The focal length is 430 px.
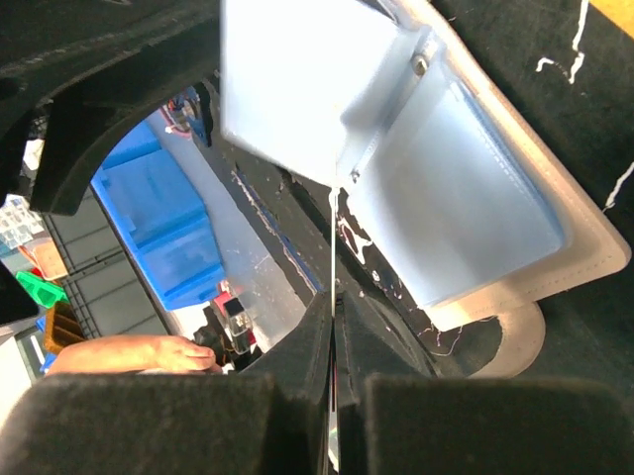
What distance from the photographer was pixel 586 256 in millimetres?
108

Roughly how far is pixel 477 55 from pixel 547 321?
0.286 feet

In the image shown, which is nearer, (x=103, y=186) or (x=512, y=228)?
(x=512, y=228)

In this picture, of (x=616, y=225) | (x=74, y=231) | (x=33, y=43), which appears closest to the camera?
(x=616, y=225)

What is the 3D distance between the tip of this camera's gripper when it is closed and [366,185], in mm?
56

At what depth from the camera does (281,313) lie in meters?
0.502

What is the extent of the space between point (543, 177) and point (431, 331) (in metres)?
0.119

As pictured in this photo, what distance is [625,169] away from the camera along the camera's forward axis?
3.70 inches

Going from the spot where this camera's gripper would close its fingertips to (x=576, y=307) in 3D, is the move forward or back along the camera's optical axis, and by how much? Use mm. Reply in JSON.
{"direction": "back", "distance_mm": 24}

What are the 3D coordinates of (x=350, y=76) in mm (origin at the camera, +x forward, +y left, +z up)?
(140, -11, 52)

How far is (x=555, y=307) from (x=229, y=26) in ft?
0.469

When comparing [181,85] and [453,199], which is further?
[181,85]

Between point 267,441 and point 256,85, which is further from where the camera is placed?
point 256,85

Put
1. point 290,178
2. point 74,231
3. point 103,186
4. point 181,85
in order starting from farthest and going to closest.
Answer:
point 74,231 → point 103,186 → point 290,178 → point 181,85

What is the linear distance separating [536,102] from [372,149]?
2.82 inches

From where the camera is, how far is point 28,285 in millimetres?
2289

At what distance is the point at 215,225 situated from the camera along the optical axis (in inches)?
23.65

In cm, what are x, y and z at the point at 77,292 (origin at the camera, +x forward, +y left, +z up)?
(225.5, 122.5, -28.3)

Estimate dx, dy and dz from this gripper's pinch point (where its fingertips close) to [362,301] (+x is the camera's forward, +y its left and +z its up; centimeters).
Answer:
(12.8, -2.3, -2.1)

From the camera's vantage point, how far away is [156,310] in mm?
2255

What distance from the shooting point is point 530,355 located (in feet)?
0.481

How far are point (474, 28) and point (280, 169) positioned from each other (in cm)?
20.3

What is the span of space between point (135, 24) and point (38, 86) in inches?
1.41

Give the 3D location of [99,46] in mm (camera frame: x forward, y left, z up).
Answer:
(140, 69, 61)

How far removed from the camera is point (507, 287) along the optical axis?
0.139 metres

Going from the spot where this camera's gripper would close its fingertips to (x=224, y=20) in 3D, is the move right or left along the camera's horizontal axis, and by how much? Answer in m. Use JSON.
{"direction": "left", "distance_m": 0.038}

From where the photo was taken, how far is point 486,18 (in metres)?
0.107
